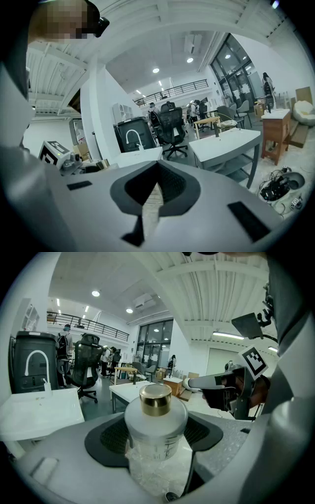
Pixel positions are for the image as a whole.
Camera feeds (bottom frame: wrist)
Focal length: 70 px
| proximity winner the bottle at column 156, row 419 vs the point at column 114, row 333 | The bottle at column 156, row 419. |
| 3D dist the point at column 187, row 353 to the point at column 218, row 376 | 4.52 metres. |
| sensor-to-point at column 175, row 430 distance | 0.07 metres. |
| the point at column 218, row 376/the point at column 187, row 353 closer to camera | The point at column 218, row 376. |
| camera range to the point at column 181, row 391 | 2.88 metres. |
